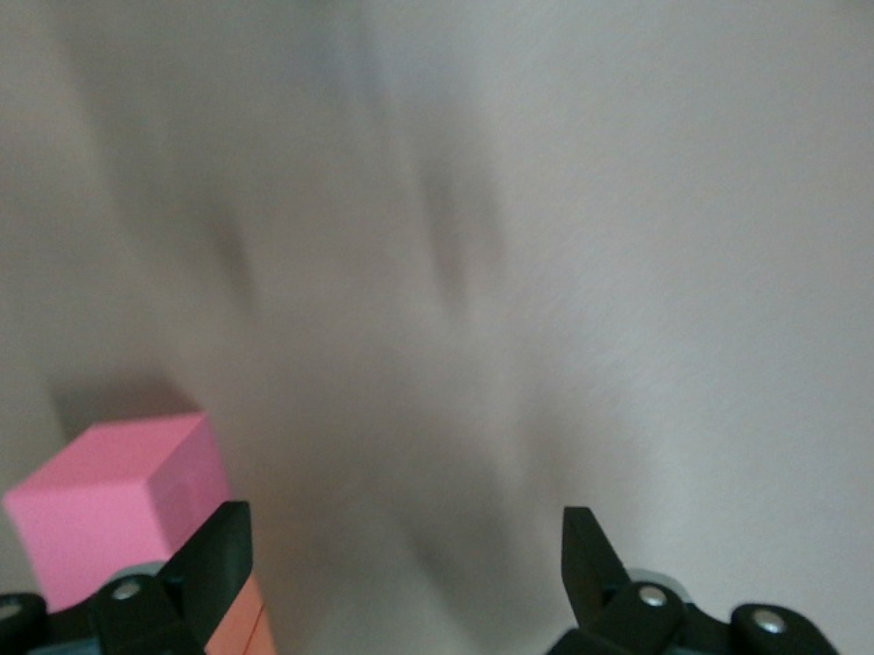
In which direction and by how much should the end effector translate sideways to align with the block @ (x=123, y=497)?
4.5in left
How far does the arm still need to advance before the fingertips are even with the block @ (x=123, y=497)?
1.7in
